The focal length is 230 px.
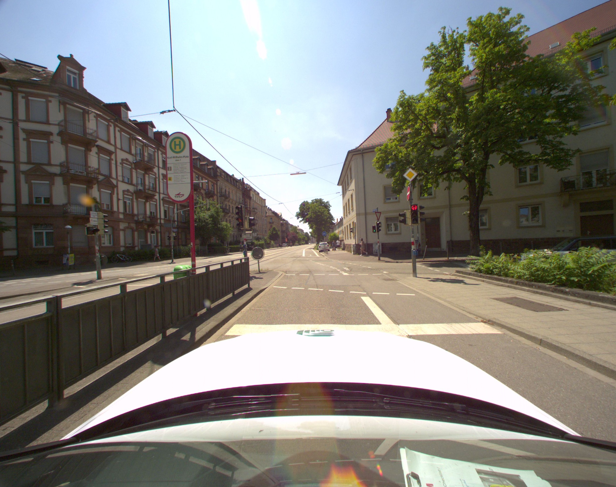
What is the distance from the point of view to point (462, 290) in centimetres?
684

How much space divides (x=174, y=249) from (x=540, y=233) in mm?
36796

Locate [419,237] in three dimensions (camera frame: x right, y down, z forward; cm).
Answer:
(977, -41, 2100)

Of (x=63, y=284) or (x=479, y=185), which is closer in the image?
(x=63, y=284)

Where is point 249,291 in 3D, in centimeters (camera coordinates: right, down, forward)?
(-190, 146, 692)

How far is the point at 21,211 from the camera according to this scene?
64.9 ft

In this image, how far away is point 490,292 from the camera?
6402 millimetres

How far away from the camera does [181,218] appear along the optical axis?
37982 mm

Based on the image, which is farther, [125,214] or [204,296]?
[125,214]

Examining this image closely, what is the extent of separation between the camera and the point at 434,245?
21120mm

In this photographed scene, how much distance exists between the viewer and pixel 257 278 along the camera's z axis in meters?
10.0

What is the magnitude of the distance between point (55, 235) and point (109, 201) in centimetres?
568

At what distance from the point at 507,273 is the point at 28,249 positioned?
33323 millimetres

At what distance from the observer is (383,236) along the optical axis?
2236 centimetres

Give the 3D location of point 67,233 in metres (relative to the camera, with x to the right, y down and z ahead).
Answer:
(-22.30, -0.75, 20.96)

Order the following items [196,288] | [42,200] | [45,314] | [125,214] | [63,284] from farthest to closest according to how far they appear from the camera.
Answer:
1. [125,214]
2. [42,200]
3. [63,284]
4. [45,314]
5. [196,288]

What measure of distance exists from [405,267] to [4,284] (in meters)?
20.9

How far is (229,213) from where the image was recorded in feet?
178

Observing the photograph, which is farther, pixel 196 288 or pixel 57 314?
pixel 57 314

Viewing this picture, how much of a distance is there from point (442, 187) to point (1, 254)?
1482 inches

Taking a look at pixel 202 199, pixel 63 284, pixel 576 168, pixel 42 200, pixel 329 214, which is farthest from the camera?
pixel 329 214

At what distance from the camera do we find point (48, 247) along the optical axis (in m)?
20.6

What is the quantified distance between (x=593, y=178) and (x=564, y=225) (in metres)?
3.21
